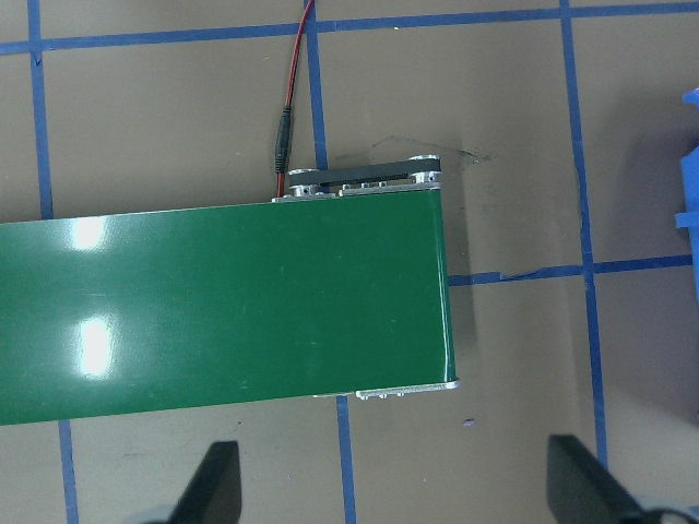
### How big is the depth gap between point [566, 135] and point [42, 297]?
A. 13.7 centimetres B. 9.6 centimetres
B

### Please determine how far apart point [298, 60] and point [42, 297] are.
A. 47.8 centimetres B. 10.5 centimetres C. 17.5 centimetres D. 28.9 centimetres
D

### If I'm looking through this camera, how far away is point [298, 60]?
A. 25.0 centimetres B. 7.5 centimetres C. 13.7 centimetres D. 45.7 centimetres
D

